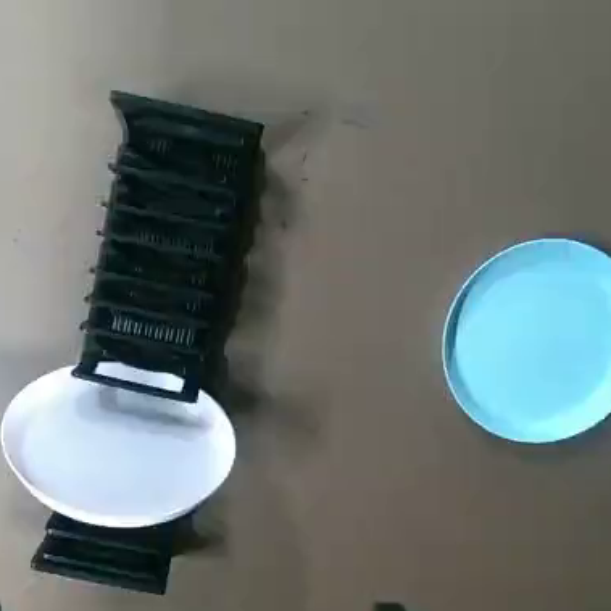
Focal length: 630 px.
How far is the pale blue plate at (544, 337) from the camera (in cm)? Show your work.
Physical size ≈ 18.7 cm
Edge pixels: (545, 239), (545, 442)
Size in the image = 442 − 239 = 203 px
Distance = focal length × physical size / size in the image = 630 × 18.7 / 203 = 58.0 cm
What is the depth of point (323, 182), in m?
0.555
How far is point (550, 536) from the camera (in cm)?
61.4
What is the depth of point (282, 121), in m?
0.546
